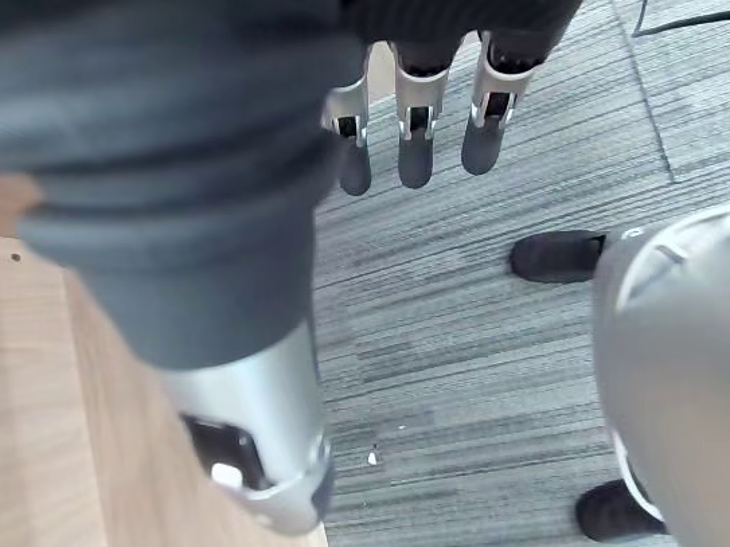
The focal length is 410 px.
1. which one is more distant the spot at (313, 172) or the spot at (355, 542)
The spot at (355, 542)
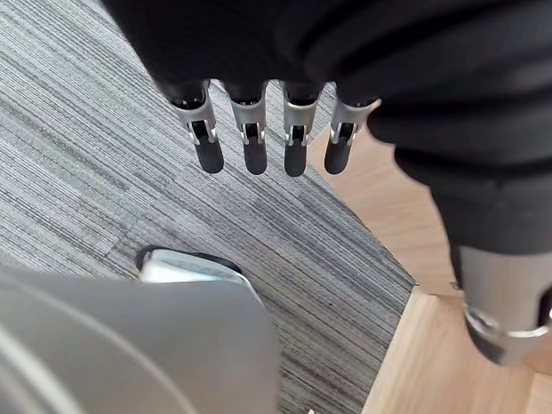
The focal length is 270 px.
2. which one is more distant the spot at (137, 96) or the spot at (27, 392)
The spot at (137, 96)
